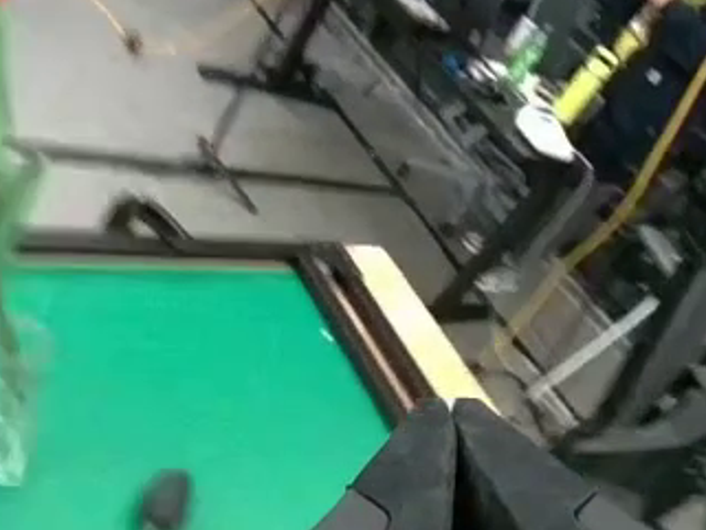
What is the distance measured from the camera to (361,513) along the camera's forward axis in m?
0.07

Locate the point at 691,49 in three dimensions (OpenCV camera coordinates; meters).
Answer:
(1.064, -0.676, 2.258)

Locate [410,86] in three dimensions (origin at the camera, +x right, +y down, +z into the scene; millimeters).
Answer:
(317, -987, 4031)

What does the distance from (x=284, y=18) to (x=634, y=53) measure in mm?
1930

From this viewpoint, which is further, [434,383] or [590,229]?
[590,229]

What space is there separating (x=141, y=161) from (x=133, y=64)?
1.974 ft

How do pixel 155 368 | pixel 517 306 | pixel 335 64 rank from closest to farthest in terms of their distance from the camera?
pixel 155 368 < pixel 517 306 < pixel 335 64

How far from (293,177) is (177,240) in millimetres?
2093

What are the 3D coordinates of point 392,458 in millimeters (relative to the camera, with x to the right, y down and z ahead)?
(5, 23, 82)

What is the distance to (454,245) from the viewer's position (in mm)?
3047

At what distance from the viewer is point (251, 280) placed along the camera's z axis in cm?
74.4

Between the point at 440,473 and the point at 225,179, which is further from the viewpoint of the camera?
the point at 225,179

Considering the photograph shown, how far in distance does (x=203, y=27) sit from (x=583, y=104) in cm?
183.1

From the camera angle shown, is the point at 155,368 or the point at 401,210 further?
the point at 401,210

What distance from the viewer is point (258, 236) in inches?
92.75

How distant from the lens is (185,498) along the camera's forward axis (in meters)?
0.48

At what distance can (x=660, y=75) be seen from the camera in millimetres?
2305

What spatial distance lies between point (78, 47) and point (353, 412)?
234.4 centimetres

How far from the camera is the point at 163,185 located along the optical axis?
2.27 metres

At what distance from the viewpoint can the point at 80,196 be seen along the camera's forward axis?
202.6cm

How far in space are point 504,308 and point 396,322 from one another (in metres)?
1.99

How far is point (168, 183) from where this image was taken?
2.30 m

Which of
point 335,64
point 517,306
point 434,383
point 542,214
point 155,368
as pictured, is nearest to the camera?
point 155,368
